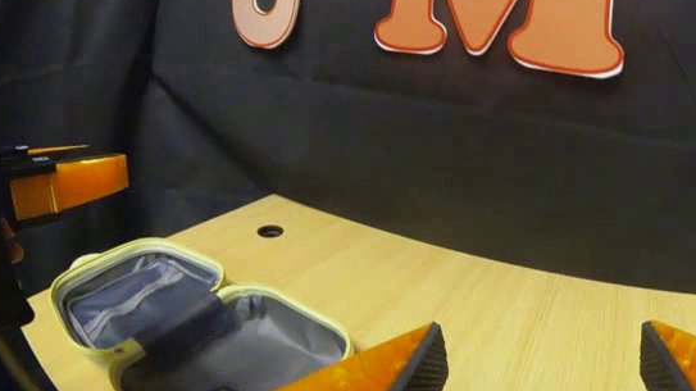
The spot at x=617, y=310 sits 49 cm from the camera.
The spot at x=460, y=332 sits 51 cm from the camera.
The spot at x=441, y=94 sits 54 cm from the camera.
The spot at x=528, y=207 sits 54 cm from the camera.
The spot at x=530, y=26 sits 42 cm from the camera.
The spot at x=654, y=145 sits 39 cm from the camera.
